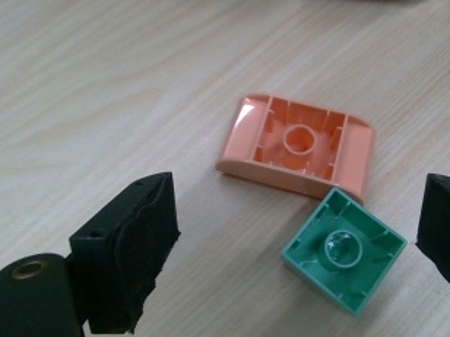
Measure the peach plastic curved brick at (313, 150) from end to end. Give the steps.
True size ≈ 5.7 cm
Endpoints: (231, 130), (368, 165)
Apparent size = √((368 − 231)² + (165 − 130)²) = 141 px
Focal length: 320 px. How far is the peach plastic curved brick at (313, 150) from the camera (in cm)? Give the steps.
Depth = focal length × true size / apparent size = 320 × 5.7 / 141 = 12.9 cm
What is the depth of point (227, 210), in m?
0.137
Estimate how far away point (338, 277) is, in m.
0.111
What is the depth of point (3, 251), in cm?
13.0
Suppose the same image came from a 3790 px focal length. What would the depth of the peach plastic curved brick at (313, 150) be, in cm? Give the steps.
Depth = focal length × true size / apparent size = 3790 × 5.7 / 141 = 153.2 cm
